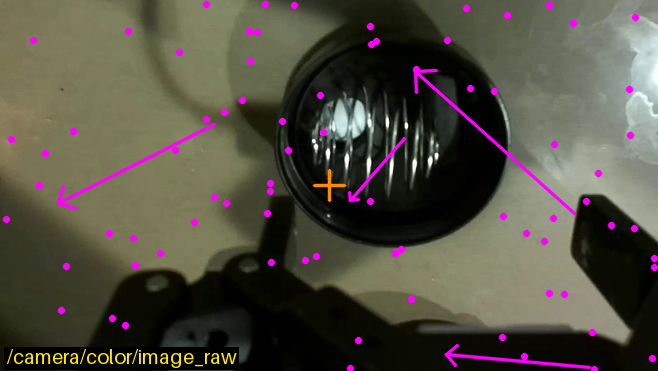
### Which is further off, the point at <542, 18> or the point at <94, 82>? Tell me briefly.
The point at <94, 82>, by depth.

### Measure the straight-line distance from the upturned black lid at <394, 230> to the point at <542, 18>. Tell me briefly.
Around 11.3 cm.

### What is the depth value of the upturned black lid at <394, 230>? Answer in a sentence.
The depth is 23.3 cm.

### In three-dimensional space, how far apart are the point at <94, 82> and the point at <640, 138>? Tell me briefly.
Just about 27.0 cm.

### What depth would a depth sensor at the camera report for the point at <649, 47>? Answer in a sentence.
The depth is 22.1 cm.

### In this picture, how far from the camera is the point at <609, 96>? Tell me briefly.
23.4 cm or so.

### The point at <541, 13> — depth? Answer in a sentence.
The point at <541, 13> sits about 21.9 cm away.

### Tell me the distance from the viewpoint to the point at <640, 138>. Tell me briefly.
Looks like 24.3 cm.

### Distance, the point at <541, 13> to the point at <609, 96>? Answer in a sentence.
The distance is about 5.3 cm.

